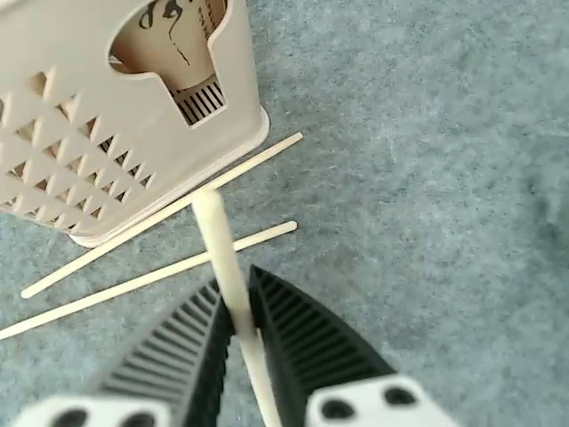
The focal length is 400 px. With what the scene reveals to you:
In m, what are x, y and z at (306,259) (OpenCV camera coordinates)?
(0.012, 0.023, 0.215)

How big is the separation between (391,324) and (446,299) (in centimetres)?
3.1

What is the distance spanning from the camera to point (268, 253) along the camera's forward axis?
21.7cm

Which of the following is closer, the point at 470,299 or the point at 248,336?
the point at 248,336

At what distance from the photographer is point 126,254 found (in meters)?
0.226

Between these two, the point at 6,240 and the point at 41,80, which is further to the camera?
the point at 6,240

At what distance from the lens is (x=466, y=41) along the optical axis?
227 millimetres

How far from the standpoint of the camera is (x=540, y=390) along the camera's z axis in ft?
0.635

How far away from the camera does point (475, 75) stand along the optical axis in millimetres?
223

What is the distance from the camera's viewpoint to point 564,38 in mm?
221

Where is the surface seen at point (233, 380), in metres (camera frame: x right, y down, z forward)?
(-0.026, 0.084, 0.208)

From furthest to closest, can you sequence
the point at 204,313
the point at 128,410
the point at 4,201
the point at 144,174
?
the point at 144,174 > the point at 4,201 > the point at 204,313 > the point at 128,410

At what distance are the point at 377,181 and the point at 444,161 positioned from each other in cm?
3.8

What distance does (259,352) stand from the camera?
127mm

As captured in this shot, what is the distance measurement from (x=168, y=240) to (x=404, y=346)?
0.138 m

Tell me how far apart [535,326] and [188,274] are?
0.179 meters

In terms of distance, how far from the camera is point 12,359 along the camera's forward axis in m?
0.224

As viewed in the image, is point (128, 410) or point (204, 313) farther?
point (204, 313)

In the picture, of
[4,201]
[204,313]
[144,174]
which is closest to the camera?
[204,313]

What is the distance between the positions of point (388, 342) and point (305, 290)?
0.049m

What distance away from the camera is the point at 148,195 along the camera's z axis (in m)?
0.226

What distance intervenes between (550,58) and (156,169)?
22.5 cm

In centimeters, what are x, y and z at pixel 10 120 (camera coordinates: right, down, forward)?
(-9.3, -3.3, 13.6)
